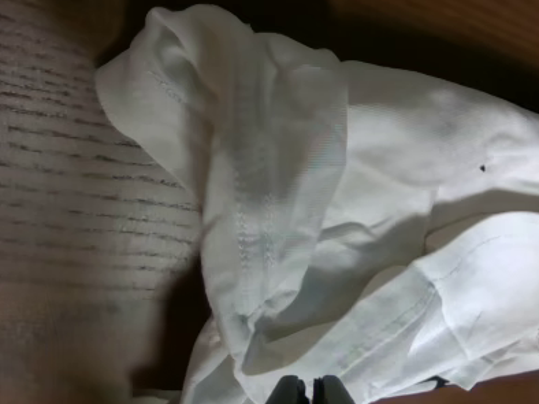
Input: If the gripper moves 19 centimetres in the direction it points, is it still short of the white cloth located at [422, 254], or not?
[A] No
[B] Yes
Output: [A] No
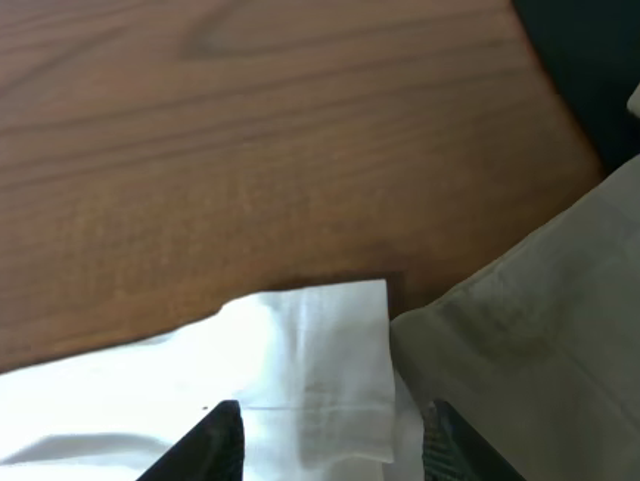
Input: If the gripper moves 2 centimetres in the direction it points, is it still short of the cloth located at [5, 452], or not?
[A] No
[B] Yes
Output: [B] Yes
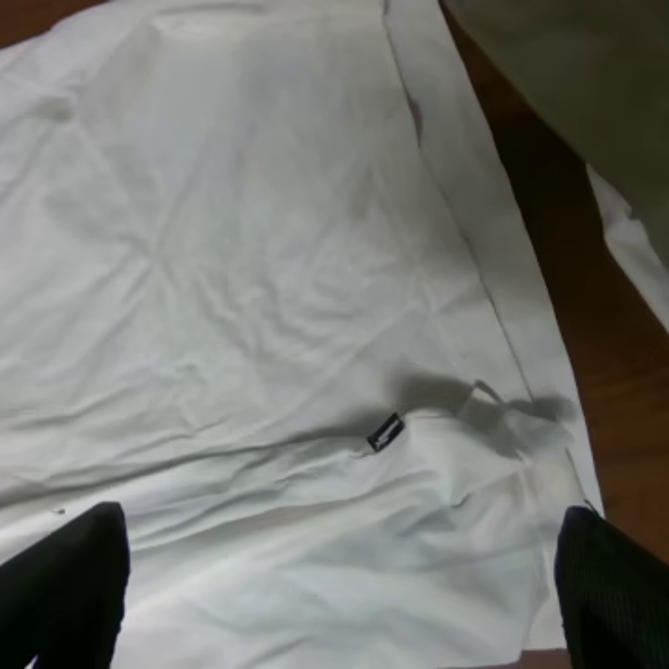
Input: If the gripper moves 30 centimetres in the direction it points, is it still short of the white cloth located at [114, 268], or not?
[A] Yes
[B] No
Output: [B] No
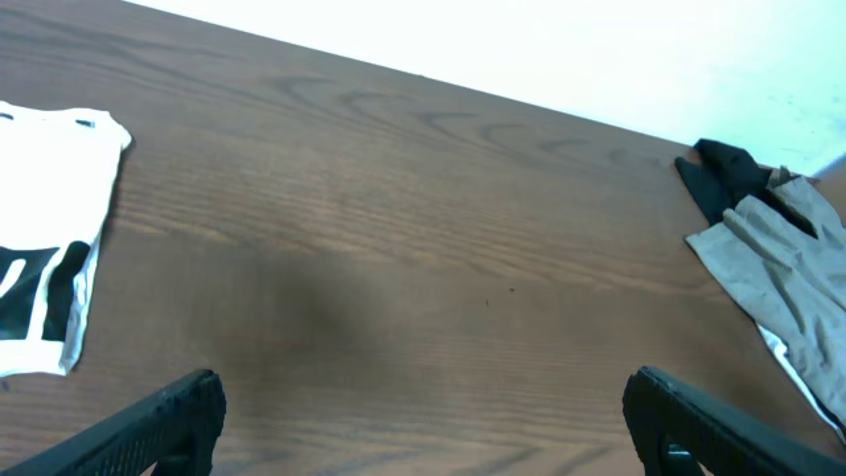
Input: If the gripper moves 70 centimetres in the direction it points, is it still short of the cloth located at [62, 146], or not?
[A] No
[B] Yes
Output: [A] No
